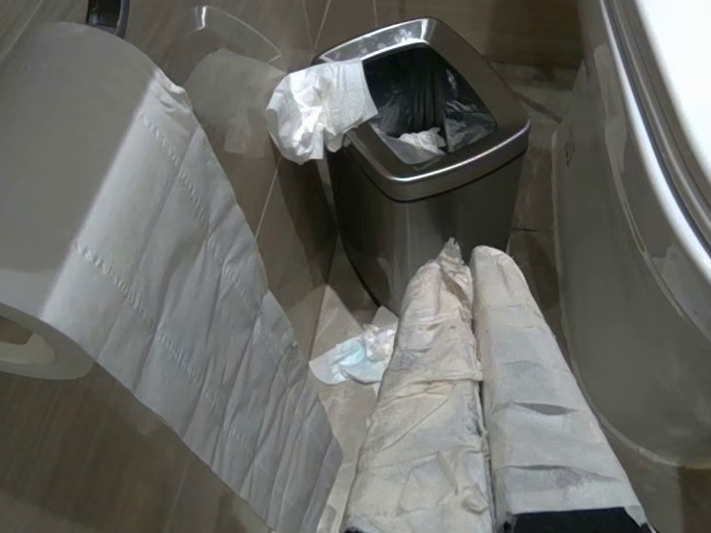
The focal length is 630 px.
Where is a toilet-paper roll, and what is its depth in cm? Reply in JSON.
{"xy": [68, 224], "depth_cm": 18.0}
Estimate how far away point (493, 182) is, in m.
0.636
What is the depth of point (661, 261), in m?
0.432
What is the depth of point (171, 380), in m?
0.238
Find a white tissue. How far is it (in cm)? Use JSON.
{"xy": [321, 103], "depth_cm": 63.2}
